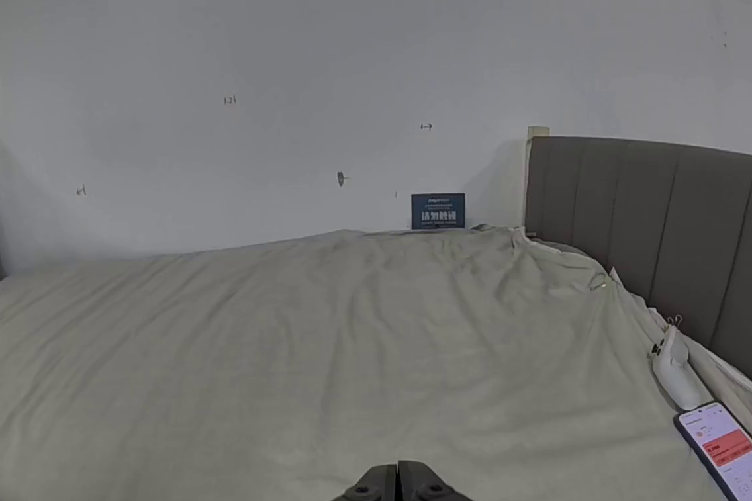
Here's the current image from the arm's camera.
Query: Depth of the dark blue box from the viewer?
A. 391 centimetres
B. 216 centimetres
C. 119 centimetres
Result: C
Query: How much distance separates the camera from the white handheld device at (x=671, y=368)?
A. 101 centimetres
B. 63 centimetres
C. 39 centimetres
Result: C
